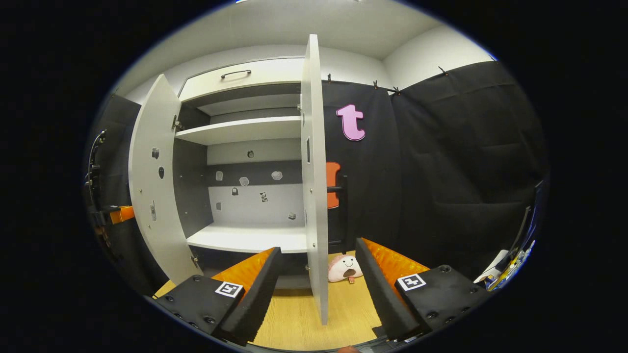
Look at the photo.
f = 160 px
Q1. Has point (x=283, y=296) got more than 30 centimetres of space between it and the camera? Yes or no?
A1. Yes.

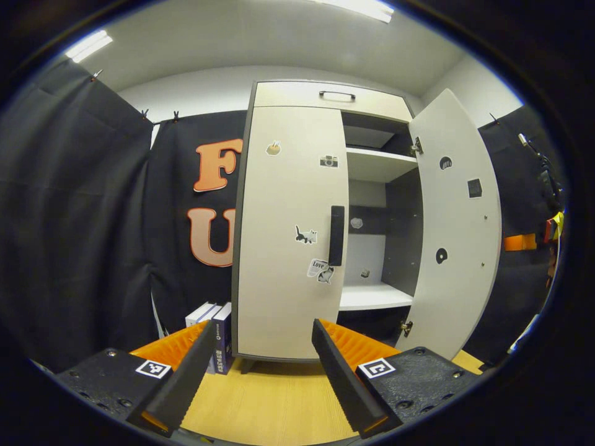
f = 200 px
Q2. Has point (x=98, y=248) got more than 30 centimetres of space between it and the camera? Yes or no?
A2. Yes.

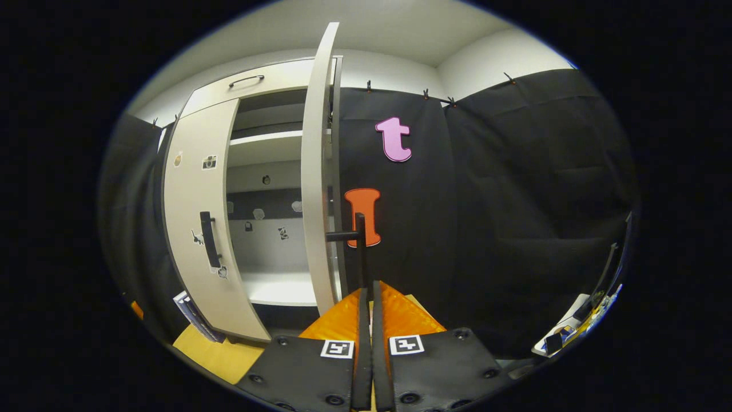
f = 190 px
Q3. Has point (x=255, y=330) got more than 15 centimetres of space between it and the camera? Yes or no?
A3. Yes.

